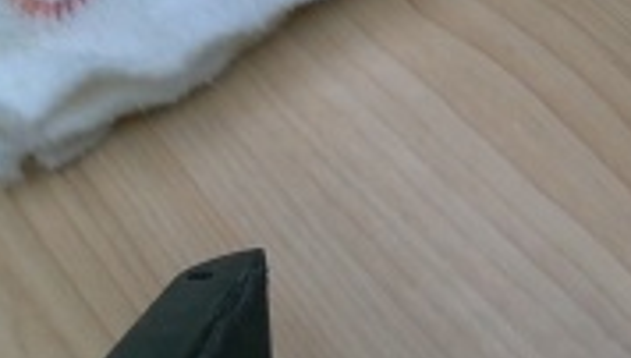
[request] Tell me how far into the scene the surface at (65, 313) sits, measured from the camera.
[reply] Looks like 146 millimeters.
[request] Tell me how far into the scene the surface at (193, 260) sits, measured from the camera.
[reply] Looks like 153 millimeters.
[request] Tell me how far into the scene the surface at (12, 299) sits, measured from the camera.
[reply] Looks like 147 millimeters.
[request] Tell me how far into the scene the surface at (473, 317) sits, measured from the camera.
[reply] Looks like 152 millimeters.
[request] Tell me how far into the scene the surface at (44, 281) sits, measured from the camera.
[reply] Looks like 149 millimeters.
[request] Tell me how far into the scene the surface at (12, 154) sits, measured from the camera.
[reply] Looks like 159 millimeters.
